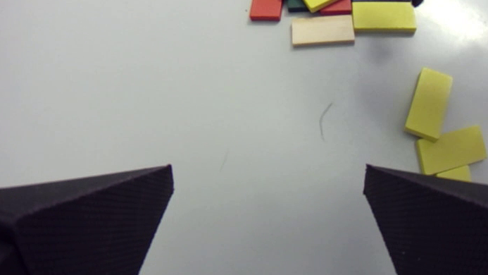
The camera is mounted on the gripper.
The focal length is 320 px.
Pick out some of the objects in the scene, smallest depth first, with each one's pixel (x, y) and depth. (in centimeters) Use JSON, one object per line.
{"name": "yellow block", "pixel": [462, 173], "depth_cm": 15.2}
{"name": "yellow block", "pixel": [464, 147], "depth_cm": 15.7}
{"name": "yellow block", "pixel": [427, 112], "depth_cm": 16.6}
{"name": "yellow block", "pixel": [367, 16], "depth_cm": 19.6}

